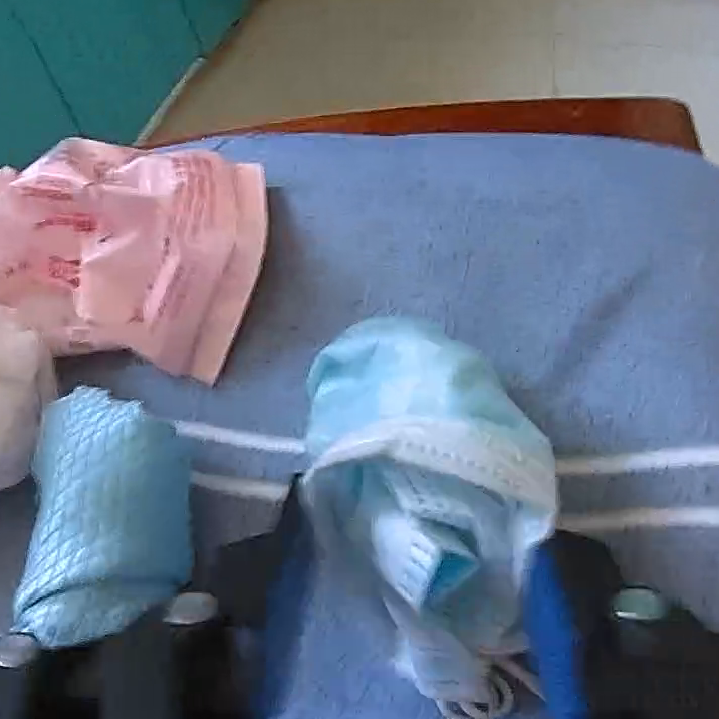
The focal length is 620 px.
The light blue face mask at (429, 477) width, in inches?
I'd estimate 1.5 inches.
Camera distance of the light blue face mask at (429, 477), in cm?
I'd estimate 10.0 centimetres.
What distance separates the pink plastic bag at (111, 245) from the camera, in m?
It's roughly 0.156 metres from the lens.
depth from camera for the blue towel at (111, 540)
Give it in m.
Estimated at 0.114 metres.
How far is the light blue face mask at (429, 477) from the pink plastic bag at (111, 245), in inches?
It comes to 4.5 inches.
